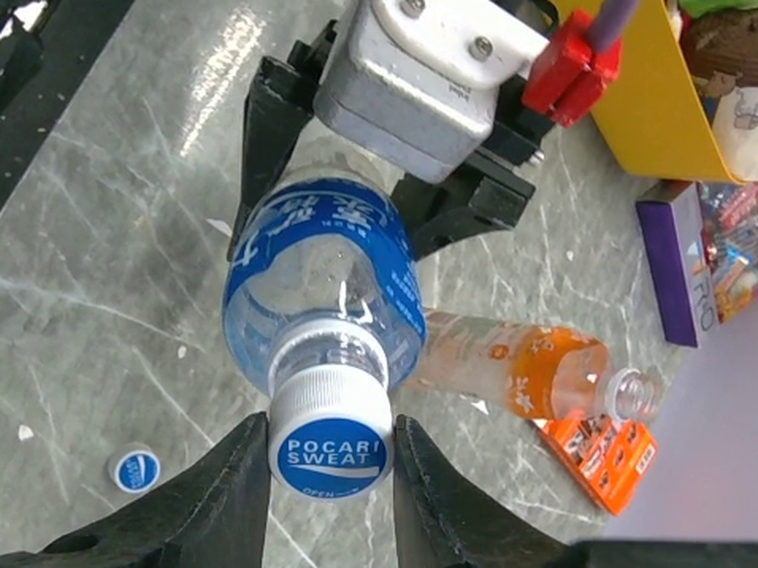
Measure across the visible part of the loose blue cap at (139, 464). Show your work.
Real size ≈ 3.1 cm
Endpoints: (114, 485), (153, 453)
Size in the image = sqrt((153 - 114)^2 + (485 - 453)^2) = 50 px
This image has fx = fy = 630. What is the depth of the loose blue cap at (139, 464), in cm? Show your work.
Distance from the camera = focal length * real size / size in the image = 630 * 3.1 / 50 = 39.1 cm
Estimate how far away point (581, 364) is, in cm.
35.9
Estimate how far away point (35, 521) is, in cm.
38.9
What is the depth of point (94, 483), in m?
0.404
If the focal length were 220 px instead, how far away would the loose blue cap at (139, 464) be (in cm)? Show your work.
Distance from the camera = focal length * real size / size in the image = 220 * 3.1 / 50 = 13.6 cm
